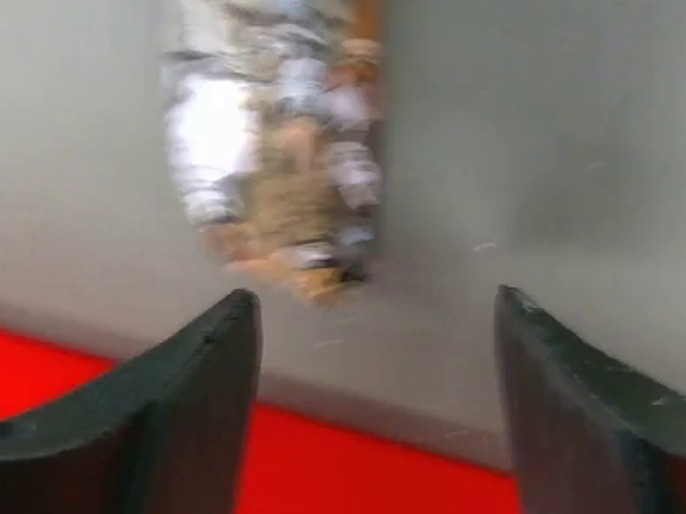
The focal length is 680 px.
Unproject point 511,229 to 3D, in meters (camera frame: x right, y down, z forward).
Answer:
(0.039, -0.006, 0.155)

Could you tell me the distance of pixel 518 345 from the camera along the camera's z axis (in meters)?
0.127

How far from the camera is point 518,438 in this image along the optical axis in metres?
0.129

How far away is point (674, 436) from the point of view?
70 mm

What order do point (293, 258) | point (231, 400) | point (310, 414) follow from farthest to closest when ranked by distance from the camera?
point (310, 414), point (293, 258), point (231, 400)

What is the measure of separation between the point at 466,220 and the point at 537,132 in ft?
0.098

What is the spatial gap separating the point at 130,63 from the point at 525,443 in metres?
0.130

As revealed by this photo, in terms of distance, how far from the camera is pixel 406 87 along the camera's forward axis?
143 mm

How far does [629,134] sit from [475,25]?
37 millimetres

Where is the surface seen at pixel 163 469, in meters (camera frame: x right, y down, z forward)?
(-0.023, 0.028, 0.090)

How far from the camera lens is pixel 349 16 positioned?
0.129m

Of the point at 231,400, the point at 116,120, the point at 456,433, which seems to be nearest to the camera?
the point at 231,400

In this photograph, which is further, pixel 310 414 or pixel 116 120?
pixel 310 414

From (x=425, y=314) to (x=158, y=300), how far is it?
0.098 meters

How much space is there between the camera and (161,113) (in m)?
0.178

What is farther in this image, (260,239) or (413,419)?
(413,419)

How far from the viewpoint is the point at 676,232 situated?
13.8 cm

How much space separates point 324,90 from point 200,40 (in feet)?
0.093

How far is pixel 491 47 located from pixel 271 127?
0.048m

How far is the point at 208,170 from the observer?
153 mm

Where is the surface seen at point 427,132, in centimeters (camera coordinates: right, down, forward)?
(1.9, -2.8, 14.8)

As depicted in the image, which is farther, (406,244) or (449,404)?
(449,404)

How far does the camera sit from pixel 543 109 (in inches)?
5.26
